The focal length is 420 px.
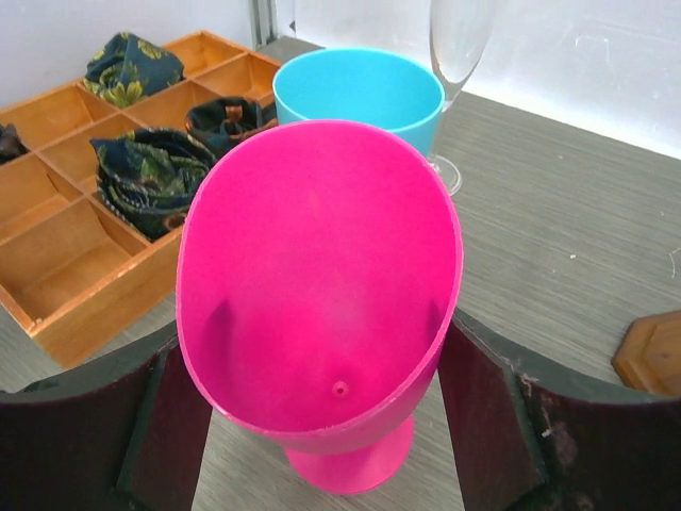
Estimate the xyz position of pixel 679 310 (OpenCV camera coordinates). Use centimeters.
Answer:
(26.2, 3.8, 31.4)

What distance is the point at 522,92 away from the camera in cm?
51.7

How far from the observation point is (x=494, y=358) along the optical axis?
93 mm

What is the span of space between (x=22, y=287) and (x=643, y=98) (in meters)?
0.625

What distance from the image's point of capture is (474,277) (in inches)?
13.41

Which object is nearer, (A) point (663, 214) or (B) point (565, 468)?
(B) point (565, 468)

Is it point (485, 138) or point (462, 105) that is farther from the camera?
point (462, 105)

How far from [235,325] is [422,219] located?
6.9 cm

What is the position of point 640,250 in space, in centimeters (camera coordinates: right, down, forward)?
(26.8, -0.8, 36.3)

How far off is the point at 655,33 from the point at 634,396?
1.674ft

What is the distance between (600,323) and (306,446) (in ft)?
0.978

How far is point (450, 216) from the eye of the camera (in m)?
0.109

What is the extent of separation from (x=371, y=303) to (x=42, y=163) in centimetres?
34.2

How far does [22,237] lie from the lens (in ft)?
0.973

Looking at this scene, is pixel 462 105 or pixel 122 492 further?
pixel 462 105

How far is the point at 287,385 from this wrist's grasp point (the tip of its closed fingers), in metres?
0.033

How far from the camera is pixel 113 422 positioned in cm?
7.3

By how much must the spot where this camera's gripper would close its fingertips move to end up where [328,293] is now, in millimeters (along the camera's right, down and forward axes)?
(0, -5, 19)

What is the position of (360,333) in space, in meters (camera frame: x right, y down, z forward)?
(0.011, 0.030, 0.174)

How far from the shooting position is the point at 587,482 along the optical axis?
62mm

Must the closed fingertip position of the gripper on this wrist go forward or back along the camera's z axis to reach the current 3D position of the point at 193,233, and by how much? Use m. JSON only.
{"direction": "back", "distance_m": 0.034}

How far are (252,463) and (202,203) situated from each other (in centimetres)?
18.8

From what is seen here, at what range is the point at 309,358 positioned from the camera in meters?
0.170

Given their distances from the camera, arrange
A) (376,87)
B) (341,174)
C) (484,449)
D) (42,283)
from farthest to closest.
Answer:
(42,283) > (376,87) > (341,174) > (484,449)

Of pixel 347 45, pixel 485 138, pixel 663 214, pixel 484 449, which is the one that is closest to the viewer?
pixel 484 449

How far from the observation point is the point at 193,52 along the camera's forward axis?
0.514 metres

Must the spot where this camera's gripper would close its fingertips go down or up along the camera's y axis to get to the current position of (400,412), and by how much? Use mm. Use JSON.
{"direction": "down", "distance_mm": 22}
